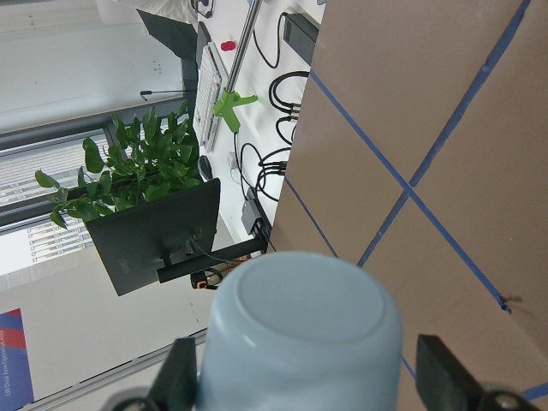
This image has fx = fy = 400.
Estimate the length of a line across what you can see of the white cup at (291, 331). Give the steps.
Real span ≈ 6.2 cm
Edges: (208, 331), (402, 331)
Span in pixels = 402 − 208 = 194 px
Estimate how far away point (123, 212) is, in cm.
88.1
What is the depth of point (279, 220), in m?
0.87
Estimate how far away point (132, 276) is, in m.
1.13
